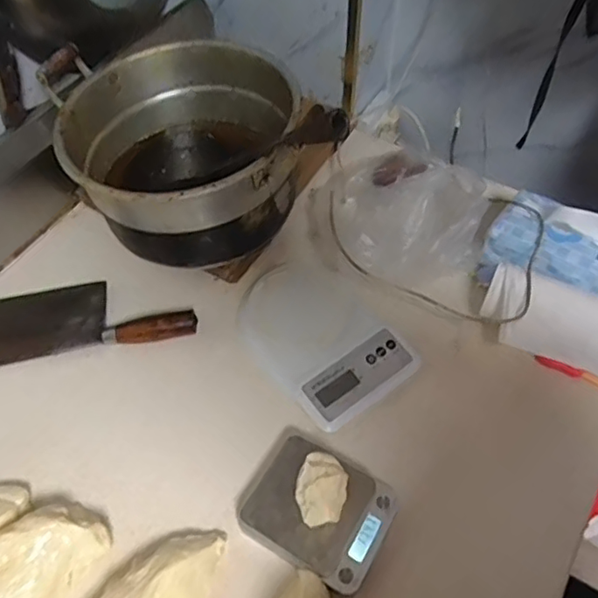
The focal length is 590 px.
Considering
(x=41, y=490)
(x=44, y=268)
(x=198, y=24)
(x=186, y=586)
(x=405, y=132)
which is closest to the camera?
(x=186, y=586)

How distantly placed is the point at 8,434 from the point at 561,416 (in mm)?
605

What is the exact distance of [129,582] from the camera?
50.5 cm

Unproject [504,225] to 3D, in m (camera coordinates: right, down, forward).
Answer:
(0.243, -0.087, 0.692)

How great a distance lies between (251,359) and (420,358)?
19.1 cm

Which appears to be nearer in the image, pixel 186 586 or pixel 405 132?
pixel 186 586

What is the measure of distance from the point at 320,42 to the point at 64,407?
1.972 ft

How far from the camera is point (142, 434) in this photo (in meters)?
0.63

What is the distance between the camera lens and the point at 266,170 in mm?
621

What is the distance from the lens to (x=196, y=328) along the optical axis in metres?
0.69

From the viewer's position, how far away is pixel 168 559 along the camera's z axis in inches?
20.50

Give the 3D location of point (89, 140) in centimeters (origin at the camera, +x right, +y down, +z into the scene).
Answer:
(-26.2, -19.9, 73.5)

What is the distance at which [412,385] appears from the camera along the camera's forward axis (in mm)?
653

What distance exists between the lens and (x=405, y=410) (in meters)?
0.64

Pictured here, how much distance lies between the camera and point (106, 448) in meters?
0.62

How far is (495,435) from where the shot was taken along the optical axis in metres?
0.64

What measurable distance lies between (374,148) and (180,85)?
30.5cm

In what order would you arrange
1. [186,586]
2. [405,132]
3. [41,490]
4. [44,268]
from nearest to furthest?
1. [186,586]
2. [41,490]
3. [44,268]
4. [405,132]

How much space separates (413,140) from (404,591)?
28.15 inches

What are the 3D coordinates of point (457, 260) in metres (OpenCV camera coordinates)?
(0.190, -0.047, 0.701)

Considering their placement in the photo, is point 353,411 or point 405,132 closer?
point 353,411

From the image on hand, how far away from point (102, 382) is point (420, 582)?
0.39m

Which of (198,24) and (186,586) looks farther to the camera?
(198,24)
